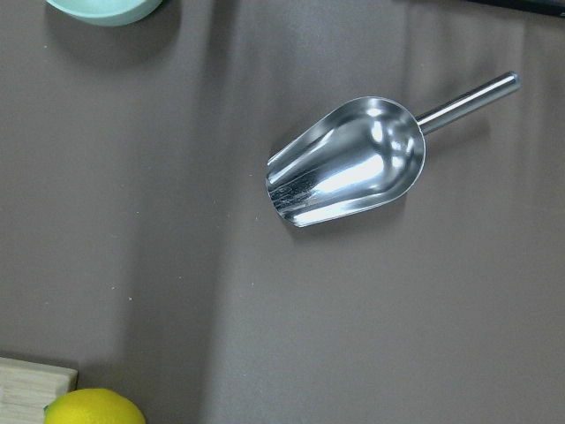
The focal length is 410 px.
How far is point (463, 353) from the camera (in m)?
0.396
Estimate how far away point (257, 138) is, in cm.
40.3
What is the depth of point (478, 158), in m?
0.405
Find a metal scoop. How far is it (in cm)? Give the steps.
Location: (348, 163)
Endpoints: (271, 201), (518, 77)
Apparent size = sqrt((518 - 271)^2 + (201 - 77)^2) = 276 px
True size ≈ 24.2 cm
Depth = focal length * true size / apparent size = 410 * 24.2 / 276 = 35.9 cm
